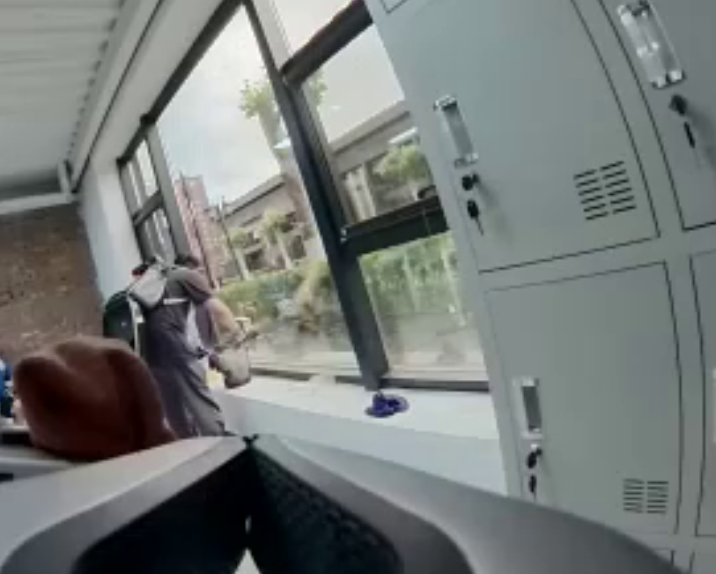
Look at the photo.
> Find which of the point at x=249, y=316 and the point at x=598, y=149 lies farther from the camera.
point at x=249, y=316
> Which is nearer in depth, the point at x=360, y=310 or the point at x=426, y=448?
point at x=426, y=448
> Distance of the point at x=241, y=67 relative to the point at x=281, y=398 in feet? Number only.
6.6
